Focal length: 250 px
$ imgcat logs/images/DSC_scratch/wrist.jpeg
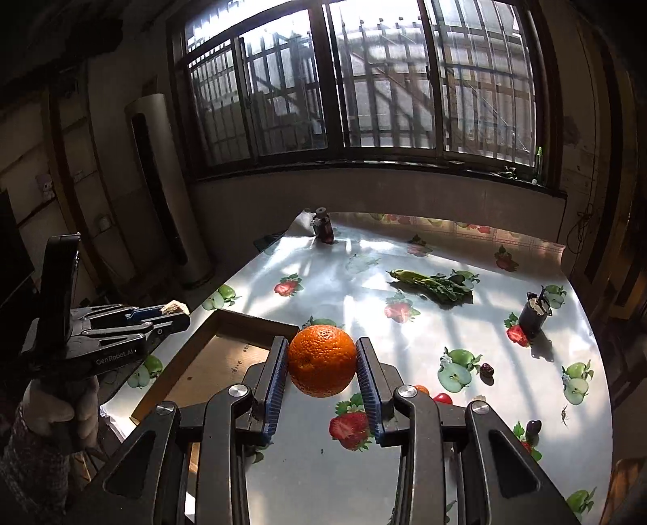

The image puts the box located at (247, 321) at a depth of 0.47 metres.
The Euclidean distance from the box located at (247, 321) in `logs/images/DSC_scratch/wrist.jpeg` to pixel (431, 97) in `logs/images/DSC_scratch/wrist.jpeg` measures 1.38 metres.
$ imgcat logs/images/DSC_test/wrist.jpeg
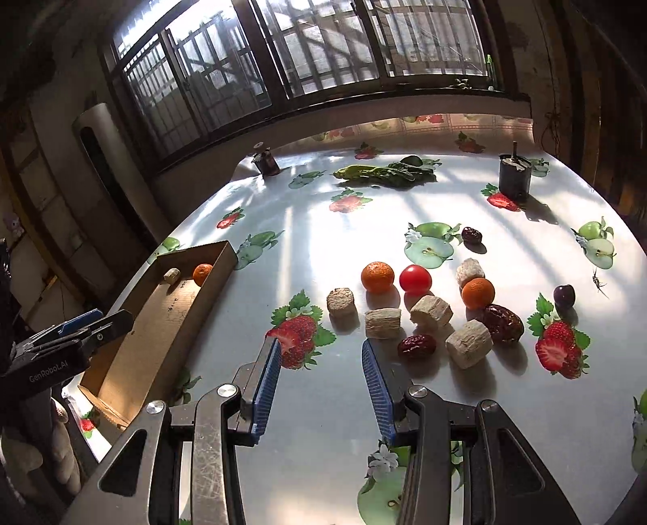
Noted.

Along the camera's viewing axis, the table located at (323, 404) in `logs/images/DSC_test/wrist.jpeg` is 0.18 metres out.
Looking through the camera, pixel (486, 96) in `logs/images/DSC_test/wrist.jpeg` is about 0.73 metres away.
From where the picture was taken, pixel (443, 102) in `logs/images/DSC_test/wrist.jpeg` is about 0.85 metres away.
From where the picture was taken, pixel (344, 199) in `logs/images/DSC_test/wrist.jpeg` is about 0.42 metres away.
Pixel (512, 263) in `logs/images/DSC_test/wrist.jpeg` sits 0.22 metres from the camera.
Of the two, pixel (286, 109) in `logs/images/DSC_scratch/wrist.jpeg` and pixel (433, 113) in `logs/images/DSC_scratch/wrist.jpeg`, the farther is pixel (286, 109) in `logs/images/DSC_scratch/wrist.jpeg`.
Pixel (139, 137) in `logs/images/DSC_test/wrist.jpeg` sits 1.43 metres from the camera.
